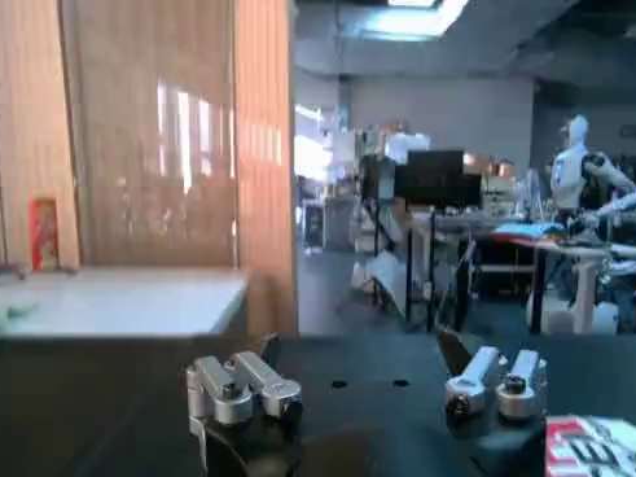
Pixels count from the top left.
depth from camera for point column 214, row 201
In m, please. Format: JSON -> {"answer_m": 1.5}
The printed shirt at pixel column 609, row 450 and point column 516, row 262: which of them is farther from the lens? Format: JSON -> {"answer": "point column 516, row 262"}
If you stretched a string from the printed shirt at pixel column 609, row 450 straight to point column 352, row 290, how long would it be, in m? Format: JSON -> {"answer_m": 4.0}
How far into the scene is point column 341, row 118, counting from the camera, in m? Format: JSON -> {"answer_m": 7.2}
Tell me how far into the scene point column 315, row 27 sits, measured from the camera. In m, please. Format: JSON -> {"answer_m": 6.2}
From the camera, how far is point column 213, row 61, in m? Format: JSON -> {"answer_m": 1.4}
